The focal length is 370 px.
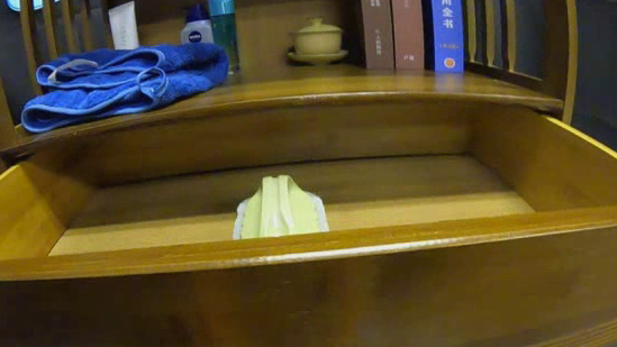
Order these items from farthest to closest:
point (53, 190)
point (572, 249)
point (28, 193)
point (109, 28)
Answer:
point (109, 28)
point (53, 190)
point (28, 193)
point (572, 249)

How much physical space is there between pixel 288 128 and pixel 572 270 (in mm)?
320

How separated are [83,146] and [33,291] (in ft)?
1.078

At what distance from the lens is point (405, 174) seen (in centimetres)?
38.7

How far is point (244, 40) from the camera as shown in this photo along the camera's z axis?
0.565m

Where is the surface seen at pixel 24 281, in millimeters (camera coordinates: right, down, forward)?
(-109, 40, 104)

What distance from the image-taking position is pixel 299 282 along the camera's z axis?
112 mm

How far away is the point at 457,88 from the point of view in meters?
0.305

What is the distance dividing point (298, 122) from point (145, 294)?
30.6 centimetres

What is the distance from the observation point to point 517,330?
13.1 cm

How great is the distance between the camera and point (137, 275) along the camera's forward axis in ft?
0.349

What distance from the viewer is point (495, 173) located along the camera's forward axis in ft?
1.264

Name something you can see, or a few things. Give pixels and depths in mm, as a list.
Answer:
- drawer (297,298): 114 mm
- folded pale yellow-green cloth (279,209): 262 mm
- white tube (124,25): 464 mm
- small bottle (197,27): 499 mm
- blue towel (125,82): 293 mm
- countertop (353,90): 286 mm

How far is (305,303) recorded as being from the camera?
0.378ft

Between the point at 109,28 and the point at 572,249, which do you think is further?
the point at 109,28

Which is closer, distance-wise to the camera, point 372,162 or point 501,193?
point 501,193

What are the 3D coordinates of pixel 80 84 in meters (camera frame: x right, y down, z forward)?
(-0.212, -0.110, 0.295)

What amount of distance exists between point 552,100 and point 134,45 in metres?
0.534
